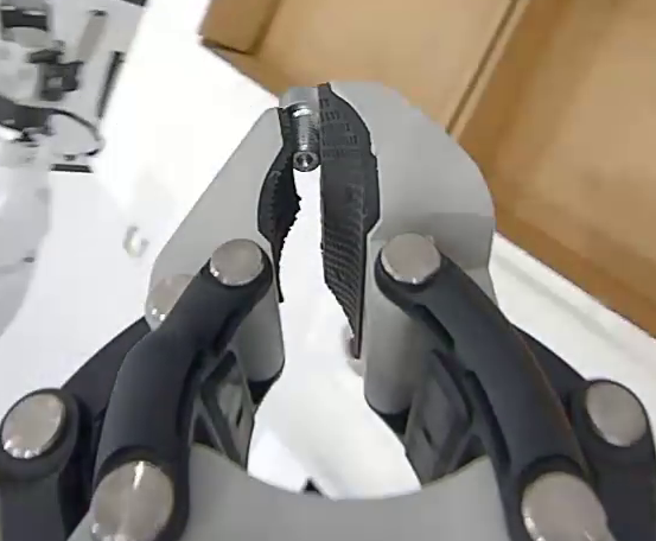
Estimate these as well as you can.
Which has the larger depth value, the spot at pixel (x=644, y=69) or the spot at pixel (x=8, y=381)? Answer in a sentence.

My answer is the spot at pixel (x=8, y=381).

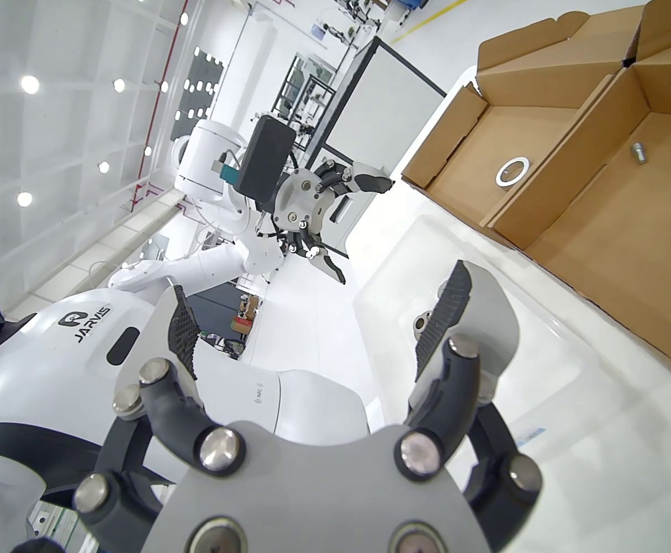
Which has the larger depth value, the spot at pixel (x=196, y=193) or the spot at pixel (x=492, y=53)? Answer in a sentence.

My answer is the spot at pixel (x=492, y=53).

